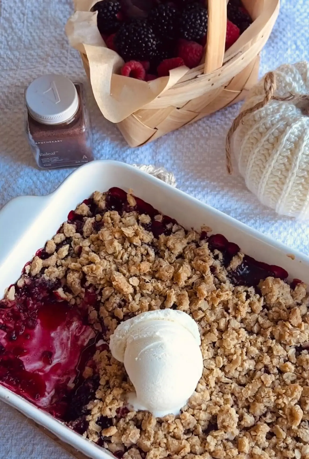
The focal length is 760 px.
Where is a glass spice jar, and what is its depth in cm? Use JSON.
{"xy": [58, 122], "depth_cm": 56.1}
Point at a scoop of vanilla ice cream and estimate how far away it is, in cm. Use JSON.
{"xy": [160, 359], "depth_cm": 48.1}
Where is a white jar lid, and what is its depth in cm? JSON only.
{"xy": [52, 99], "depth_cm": 55.7}
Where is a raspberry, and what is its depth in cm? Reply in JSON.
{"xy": [190, 53], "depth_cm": 56.3}
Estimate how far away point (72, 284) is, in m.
0.53
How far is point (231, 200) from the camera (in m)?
0.60
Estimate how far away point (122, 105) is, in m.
0.56
